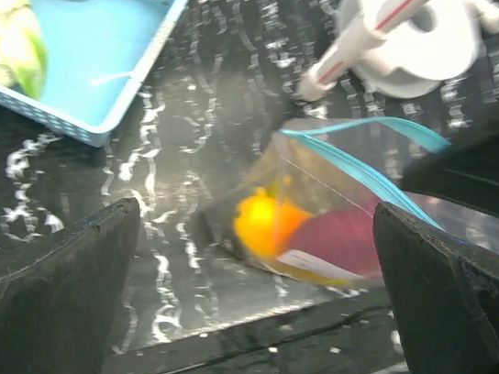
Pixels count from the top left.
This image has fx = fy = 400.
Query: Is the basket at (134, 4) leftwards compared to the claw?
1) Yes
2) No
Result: 1
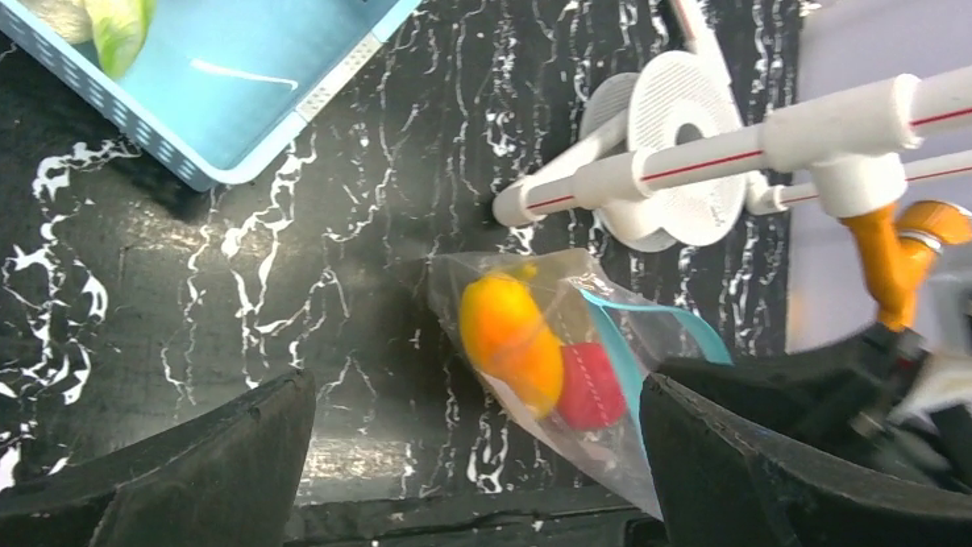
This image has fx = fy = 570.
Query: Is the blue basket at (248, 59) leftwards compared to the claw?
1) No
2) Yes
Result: 2
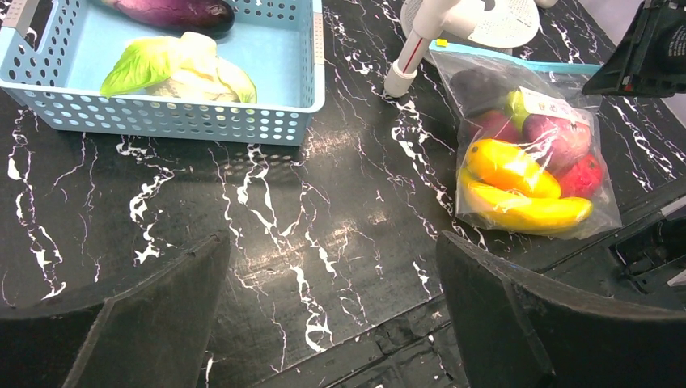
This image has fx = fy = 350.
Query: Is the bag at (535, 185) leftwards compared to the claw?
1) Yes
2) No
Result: 2
